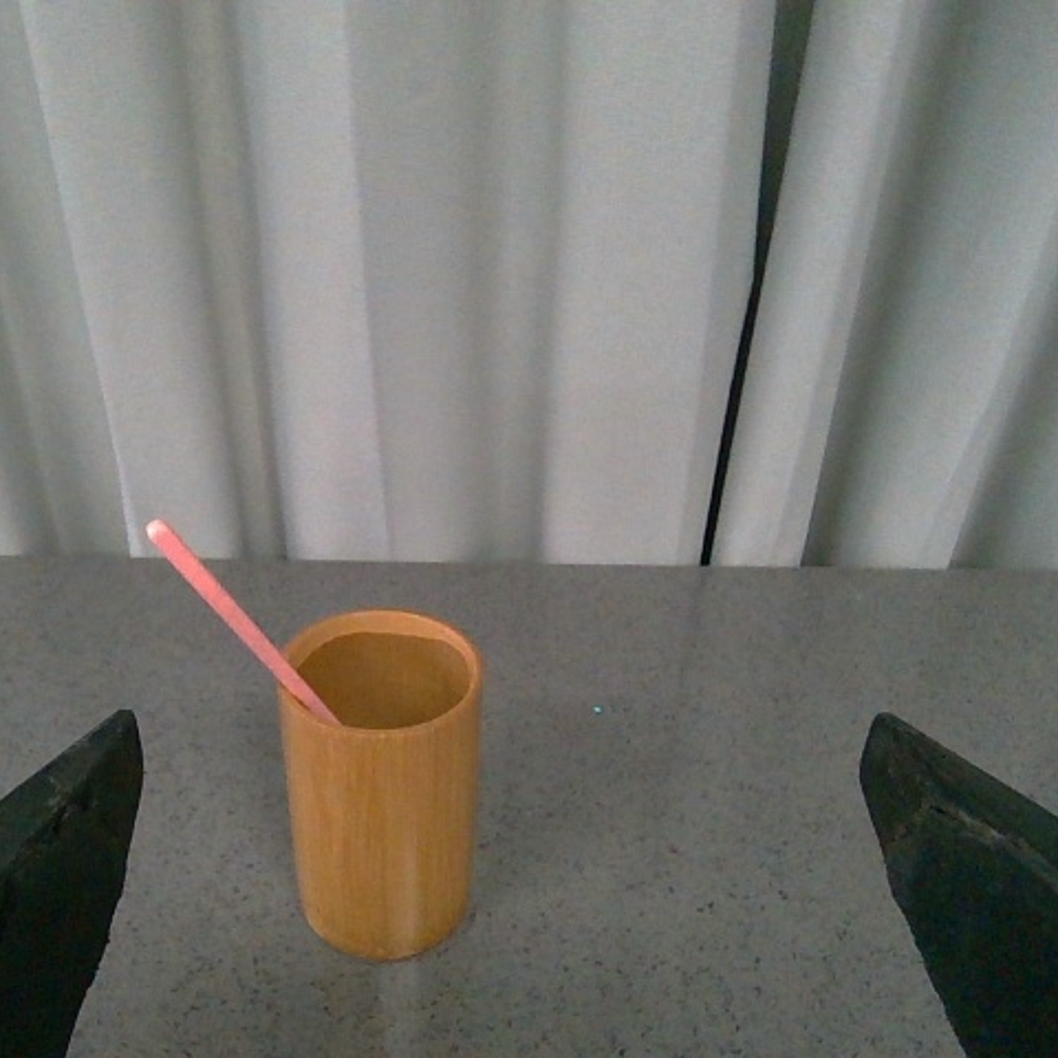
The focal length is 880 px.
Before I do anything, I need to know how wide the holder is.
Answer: about 7.4 cm
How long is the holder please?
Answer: about 14.8 cm
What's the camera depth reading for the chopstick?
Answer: about 30.1 cm
